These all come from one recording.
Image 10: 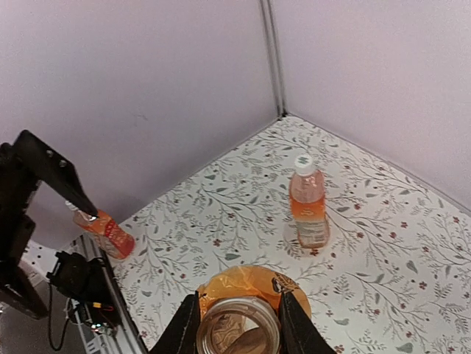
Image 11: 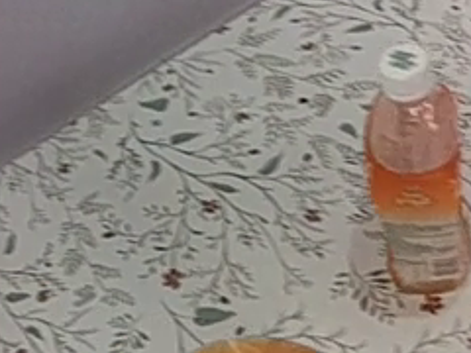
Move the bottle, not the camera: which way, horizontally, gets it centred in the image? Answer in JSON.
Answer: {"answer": "left"}
